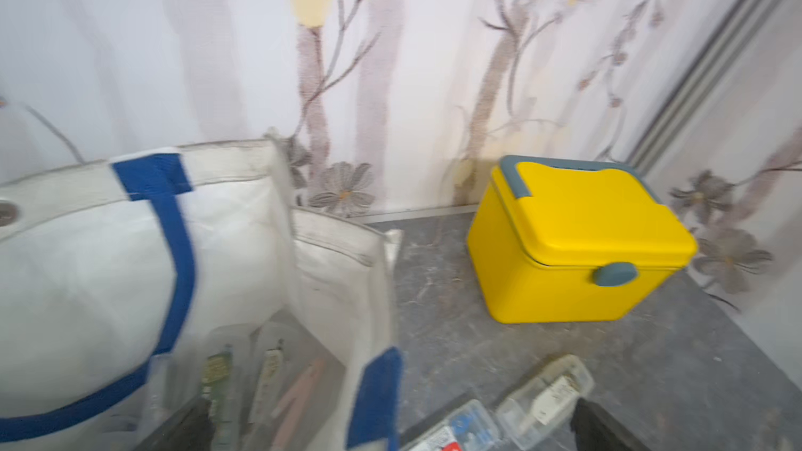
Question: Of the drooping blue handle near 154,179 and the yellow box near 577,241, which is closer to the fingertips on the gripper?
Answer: drooping blue handle

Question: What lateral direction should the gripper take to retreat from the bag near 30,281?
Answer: right

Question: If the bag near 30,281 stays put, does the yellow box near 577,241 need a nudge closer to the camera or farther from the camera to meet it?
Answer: closer

